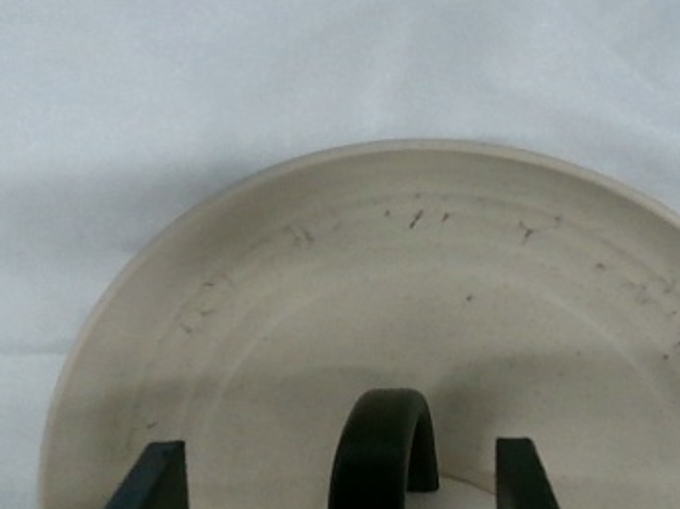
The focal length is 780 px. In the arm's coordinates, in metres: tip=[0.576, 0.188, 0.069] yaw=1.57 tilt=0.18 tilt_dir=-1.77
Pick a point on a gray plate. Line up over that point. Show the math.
Gray plate: at (550, 284)
Spot straight below the gripper: (340, 471)
Error right in the image ≈ 0.045 m
Error up in the image ≈ 0.029 m
Image right, in the arm's axes = (cos(yaw), sin(yaw)) = (cos(1.57), sin(1.57)) = (0.001, 1.000)
Image up, in the arm's axes = (-sin(yaw), cos(yaw)) = (-1.000, 0.001)
Move = error right * image right + error up * image up = 0.045 * (0.001, 1.000) + 0.029 * (-1.000, 0.001) = (-0.029, 0.045) m
New position = tip + move = (0.576, 0.188) + (-0.029, 0.045) = (0.547, 0.233) m
Distance to move = sqrt((-0.029)^2 + 0.045^2) = 0.054 m
Already lined up (within 0.02 m)? 0.054 >= 0.02, so no
